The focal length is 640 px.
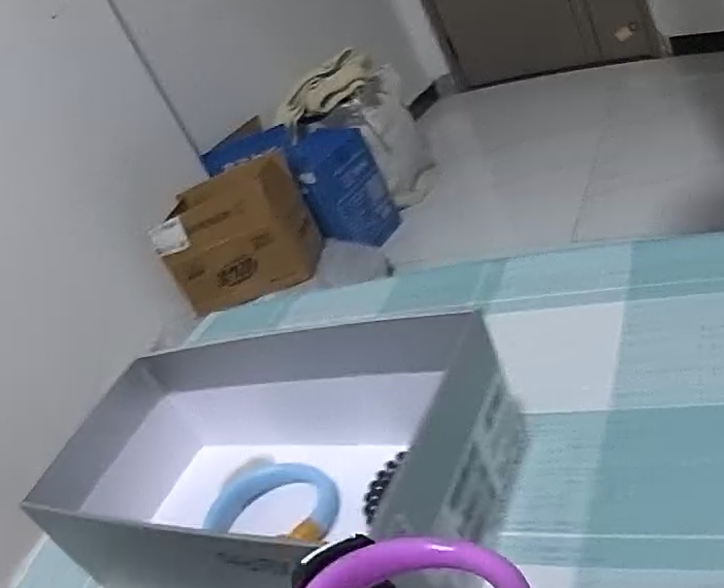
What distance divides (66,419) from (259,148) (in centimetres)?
67.2

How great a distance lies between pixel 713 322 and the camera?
0.241m

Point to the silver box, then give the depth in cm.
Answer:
[113, 525], 19.0 cm

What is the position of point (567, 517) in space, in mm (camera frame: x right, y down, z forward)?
(68, 71, 191)

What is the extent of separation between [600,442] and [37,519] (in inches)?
8.96

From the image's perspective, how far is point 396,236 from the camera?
1.531 metres

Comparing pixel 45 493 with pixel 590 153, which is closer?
pixel 45 493

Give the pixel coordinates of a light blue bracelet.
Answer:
(268,499)

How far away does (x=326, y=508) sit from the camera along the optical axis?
237mm

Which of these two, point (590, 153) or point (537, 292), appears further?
point (590, 153)

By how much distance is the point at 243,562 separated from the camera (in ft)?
0.533

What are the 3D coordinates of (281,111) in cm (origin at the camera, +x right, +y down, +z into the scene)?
(-20.1, -46.0, 153.9)

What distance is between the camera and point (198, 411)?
304mm

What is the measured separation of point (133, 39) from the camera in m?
1.278

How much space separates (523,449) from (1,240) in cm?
103.5

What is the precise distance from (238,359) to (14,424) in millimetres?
891

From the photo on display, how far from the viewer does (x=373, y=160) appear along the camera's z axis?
1.501 m

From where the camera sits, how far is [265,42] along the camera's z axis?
5.483 ft

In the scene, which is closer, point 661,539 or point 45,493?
point 661,539
